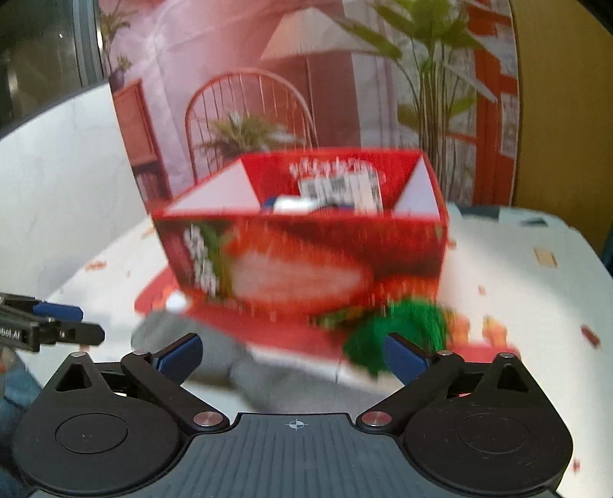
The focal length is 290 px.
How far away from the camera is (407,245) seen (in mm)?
222

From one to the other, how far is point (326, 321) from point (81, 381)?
259mm

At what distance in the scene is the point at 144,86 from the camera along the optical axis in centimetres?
71.7

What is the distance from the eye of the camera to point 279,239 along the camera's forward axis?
26.3cm

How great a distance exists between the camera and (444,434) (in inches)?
1.85

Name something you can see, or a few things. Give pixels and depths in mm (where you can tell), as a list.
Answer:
- grey towel (238, 368): 235 mm
- box (307, 264): 270 mm
- green ball (385, 330)

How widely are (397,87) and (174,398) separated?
69.8 centimetres

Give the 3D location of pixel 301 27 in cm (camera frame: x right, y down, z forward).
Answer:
(1.5, -57.5, 50.3)

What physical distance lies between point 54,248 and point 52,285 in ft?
0.60

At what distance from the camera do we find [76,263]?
1.06 m

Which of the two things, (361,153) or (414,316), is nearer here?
(414,316)

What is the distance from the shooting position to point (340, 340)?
11.31 inches

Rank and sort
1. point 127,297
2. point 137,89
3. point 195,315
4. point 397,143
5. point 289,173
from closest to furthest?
1. point 195,315
2. point 127,297
3. point 289,173
4. point 397,143
5. point 137,89

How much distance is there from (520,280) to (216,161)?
0.83 m

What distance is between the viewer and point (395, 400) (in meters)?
0.06

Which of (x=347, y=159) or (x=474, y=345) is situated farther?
(x=347, y=159)

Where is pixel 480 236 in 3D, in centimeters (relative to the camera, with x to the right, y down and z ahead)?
(30.8, -5.2, 40.2)

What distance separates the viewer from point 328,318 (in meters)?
0.30
